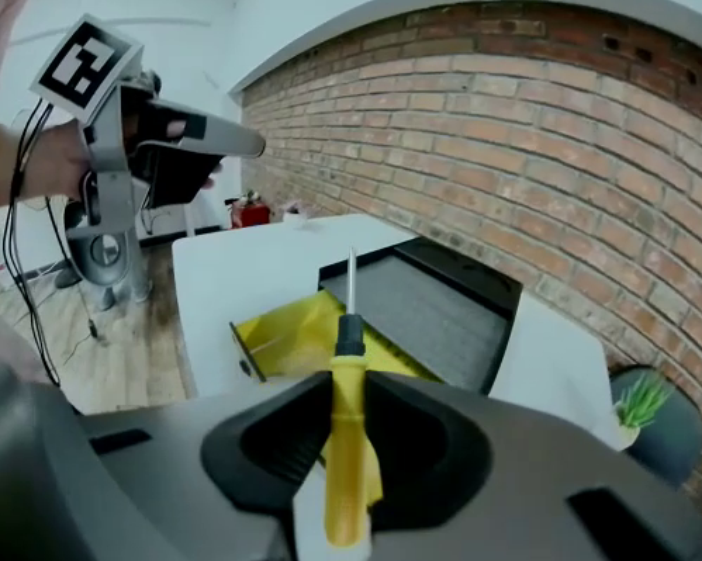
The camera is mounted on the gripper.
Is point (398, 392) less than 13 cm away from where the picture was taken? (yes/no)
yes
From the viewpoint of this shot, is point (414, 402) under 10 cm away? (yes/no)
yes
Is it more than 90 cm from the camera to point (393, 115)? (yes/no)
no
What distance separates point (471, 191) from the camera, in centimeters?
45.8 cm
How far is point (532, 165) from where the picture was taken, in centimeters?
33.7 cm
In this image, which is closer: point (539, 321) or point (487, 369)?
point (487, 369)
